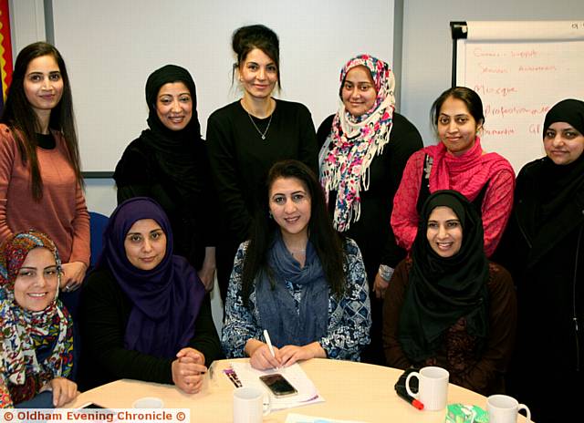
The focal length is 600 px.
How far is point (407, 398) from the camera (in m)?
1.592
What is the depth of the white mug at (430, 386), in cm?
154.1
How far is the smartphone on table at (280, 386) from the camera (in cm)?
167.5
